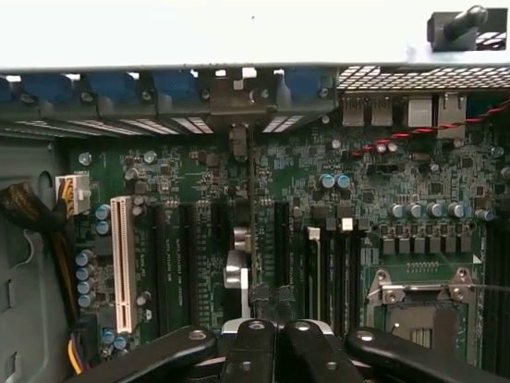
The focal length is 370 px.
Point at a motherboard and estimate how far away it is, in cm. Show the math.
Location: (207, 230)
Edges: (76, 232), (492, 248)
Apparent size = sqrt((492 - 76)^2 + (248 - 232)^2) = 416 px
Actual size ≈ 27.7 cm
Depth = focal length * actual size / apparent size = 370 * 27.7 / 416 = 24.6 cm
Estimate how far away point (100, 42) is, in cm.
8.3
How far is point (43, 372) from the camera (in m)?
0.210
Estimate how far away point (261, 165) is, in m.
0.237
